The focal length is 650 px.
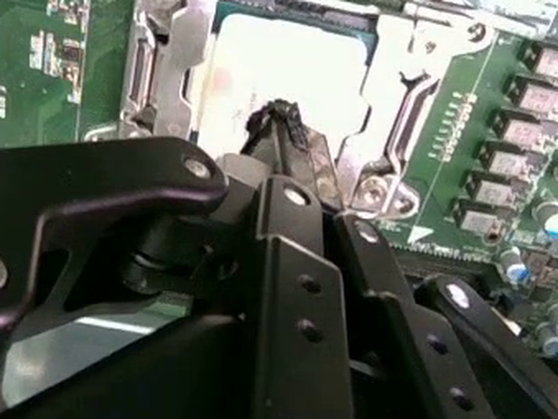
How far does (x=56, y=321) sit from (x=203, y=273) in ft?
0.086

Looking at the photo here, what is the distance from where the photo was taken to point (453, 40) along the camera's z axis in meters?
0.174

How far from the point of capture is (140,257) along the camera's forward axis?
11.0 centimetres

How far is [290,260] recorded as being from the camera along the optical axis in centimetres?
9.8

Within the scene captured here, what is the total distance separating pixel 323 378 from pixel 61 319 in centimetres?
4.5

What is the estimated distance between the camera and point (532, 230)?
213 mm

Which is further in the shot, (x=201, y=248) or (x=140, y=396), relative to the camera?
(x=201, y=248)

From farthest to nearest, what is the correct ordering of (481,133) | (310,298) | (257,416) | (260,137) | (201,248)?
(481,133) → (260,137) → (201,248) → (310,298) → (257,416)

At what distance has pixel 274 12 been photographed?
165 mm

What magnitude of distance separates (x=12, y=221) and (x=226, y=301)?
37 mm

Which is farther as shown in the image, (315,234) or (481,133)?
(481,133)

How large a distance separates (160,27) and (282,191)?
72mm

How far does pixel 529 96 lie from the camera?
0.589ft

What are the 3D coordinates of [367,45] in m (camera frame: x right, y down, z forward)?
(0.023, -0.043, 0.170)

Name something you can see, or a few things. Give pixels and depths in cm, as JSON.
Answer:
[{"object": "cpu", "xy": [249, 68], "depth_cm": 17.1}]

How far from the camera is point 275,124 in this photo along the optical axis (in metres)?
0.159

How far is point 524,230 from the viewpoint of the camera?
8.39 inches

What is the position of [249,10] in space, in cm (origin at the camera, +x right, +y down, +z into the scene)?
(-0.8, -5.1, 16.5)
